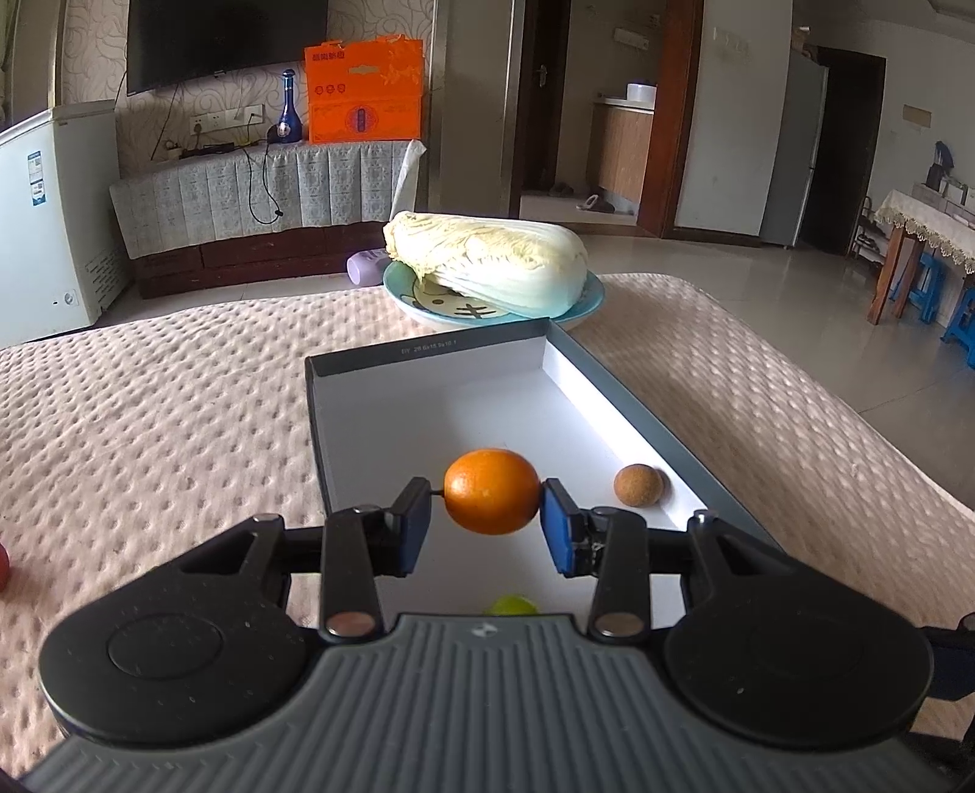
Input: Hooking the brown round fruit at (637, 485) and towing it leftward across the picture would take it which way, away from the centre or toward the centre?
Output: toward the centre
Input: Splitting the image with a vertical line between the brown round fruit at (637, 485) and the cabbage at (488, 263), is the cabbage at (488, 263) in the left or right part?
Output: left
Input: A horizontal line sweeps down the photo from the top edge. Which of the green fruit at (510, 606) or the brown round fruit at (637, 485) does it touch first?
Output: the brown round fruit
